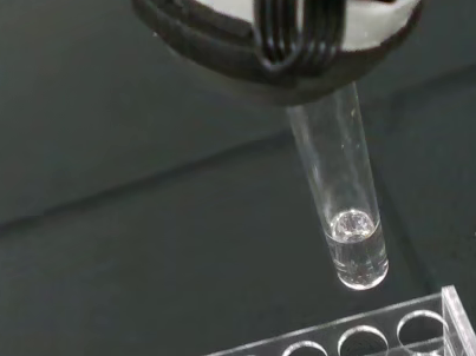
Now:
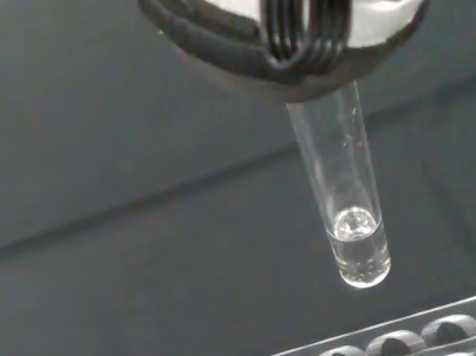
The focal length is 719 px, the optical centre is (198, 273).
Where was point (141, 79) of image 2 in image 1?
[100, 74]
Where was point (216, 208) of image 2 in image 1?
[160, 209]
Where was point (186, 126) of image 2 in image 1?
[139, 124]
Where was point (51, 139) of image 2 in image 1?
[5, 133]
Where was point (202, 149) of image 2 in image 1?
[152, 148]
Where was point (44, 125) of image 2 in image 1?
out of view
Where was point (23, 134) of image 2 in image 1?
out of view
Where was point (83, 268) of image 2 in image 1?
[20, 266]
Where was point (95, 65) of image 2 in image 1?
[56, 59]
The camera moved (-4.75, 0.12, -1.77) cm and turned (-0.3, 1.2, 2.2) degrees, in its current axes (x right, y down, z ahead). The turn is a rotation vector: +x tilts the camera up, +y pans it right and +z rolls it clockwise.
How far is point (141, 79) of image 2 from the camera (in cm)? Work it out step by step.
Match in image 1: (100, 74)
Lens distortion: small
Corrected for the turn = (100, 74) rotated by (0.3, -1.2, -2.2) degrees = (77, 74)
Disparity in x = 77 − 141 = -64 px
Pixels from centre = 77 − 198 = -121 px
Depth = (focal length × move right − pixels from centre × move ahead) ÷ disparity = (719 × (-4.75) − (-121) × (-1.77)) ÷ (-64) = (-3415.25 − 214.17) ÷ (-64) = -3629.42 ÷ (-64) = 56.7 cm
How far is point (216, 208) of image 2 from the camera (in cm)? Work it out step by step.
Match in image 1: (160, 209)
Lens distortion: small
Corrected for the turn = (160, 209) rotated by (0.3, -1.2, -2.2) degrees = (142, 207)
Disparity in x = 142 − 216 = -74 px
Pixels from centre = 142 − 198 = -56 px
Depth = (focal length × move right − pixels from centre × move ahead) ÷ disparity = (719 × (-4.75) − (-56) × (-1.77)) ÷ (-74) = (-3415.25 − 99.12) ÷ (-74) = -3514.37 ÷ (-74) = 47.5 cm
